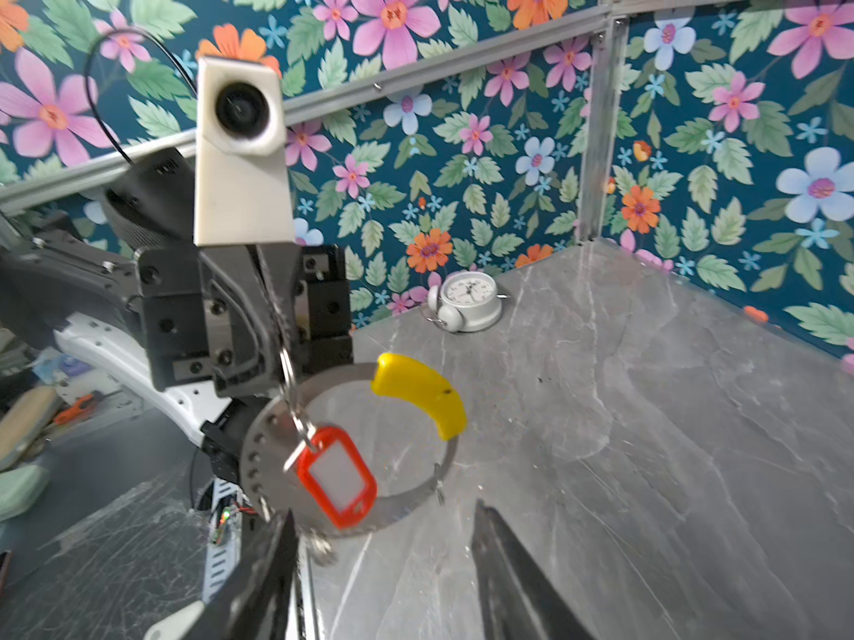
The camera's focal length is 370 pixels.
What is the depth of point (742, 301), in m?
0.60
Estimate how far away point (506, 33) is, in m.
0.63
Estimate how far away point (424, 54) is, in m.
0.61
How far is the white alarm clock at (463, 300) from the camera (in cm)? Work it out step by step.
Real size ≈ 13.4 cm
Endpoints: (426, 302), (500, 300)
Apparent size = sqrt((500 - 426)^2 + (302 - 300)^2) = 74 px
Distance from the camera = focal length * real size / apparent size = 370 * 13.4 / 74 = 67.0 cm
